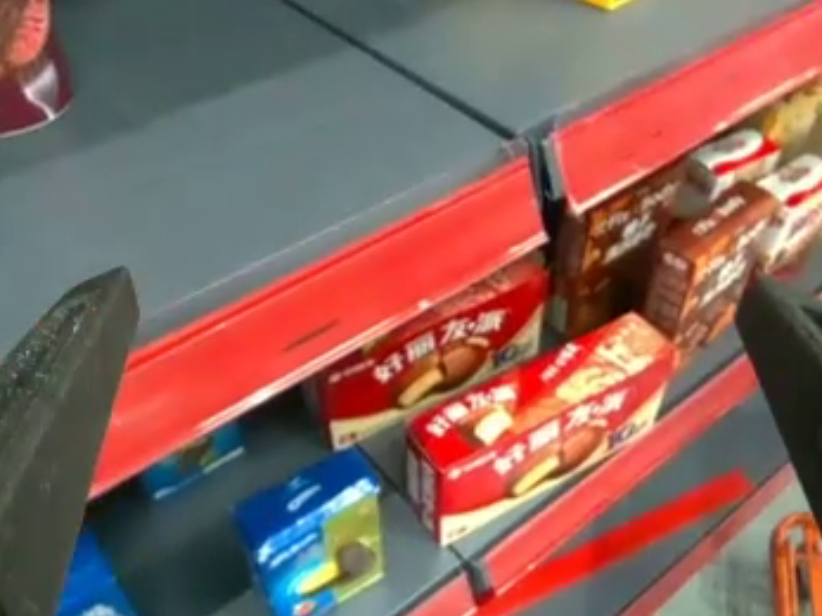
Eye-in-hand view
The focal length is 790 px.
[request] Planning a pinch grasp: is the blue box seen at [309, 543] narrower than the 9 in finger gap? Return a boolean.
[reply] True
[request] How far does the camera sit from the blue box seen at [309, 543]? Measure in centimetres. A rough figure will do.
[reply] Close to 53 cm.
